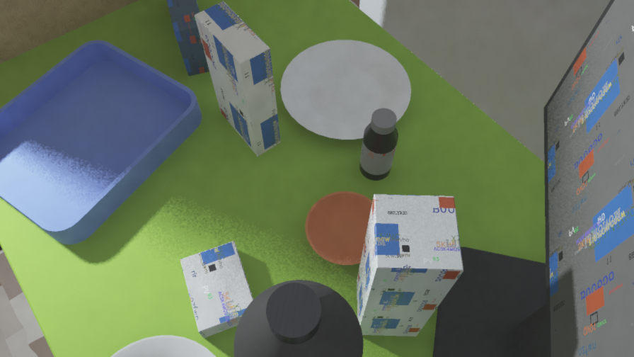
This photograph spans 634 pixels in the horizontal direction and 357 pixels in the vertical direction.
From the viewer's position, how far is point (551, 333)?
1.448ft

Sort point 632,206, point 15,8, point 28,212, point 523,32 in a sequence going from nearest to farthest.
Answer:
point 632,206 < point 28,212 < point 15,8 < point 523,32

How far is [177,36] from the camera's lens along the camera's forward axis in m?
0.696

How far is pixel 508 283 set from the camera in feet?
1.917

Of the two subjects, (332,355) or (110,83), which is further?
(110,83)

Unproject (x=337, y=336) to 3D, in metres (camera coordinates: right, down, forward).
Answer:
(0.012, 0.097, 0.302)

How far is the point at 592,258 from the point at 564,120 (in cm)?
17.7

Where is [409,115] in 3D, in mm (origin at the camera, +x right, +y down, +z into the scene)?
(137, -94, 727)

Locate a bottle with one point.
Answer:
(378, 145)

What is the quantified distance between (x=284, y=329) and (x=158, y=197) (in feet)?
1.458

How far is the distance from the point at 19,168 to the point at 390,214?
54.6 cm

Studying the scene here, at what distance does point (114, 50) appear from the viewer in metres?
0.743

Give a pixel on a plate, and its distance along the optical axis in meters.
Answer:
[343,87], 0.749 meters

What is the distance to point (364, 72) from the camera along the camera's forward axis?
76.4 cm

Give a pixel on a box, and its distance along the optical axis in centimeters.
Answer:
[407,263], 38.1 centimeters

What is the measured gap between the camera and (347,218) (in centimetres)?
63.5

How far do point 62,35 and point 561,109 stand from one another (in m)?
0.759

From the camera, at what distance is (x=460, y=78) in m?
1.134

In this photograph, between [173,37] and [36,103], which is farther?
[173,37]

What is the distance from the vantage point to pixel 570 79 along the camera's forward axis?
1.696ft
